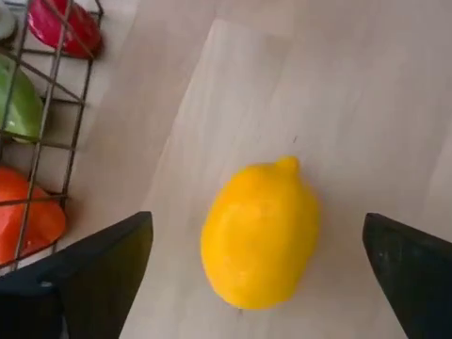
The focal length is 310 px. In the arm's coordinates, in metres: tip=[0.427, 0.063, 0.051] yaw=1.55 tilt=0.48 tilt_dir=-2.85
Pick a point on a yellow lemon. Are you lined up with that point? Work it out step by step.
Yellow lemon: pixel (261, 234)
Spot straight below the gripper: (263, 223)
Gap right in the image ≈ -0.001 m
Gap up in the image ≈ -0.004 m
Image right, in the arm's axes = (cos(yaw), sin(yaw)) = (cos(1.55), sin(1.55)) = (0.021, 1.000)
Image up, in the arm's axes = (-sin(yaw), cos(yaw)) = (-1.000, 0.021)
Move = gap right * image right + gap up * image up = -0.001 * (0.021, 1.000) + (-0.004) * (-1.000, 0.021) = (0.004, -0.001) m
New position = tip + move = (0.427, 0.063) + (0.004, -0.001) = (0.431, 0.062) m
Length of the move = sqrt(0.004^2 + (-0.001)^2) = 0.004 m
Lined up (within 0.02 m)? 0.004 < 0.02, so yes
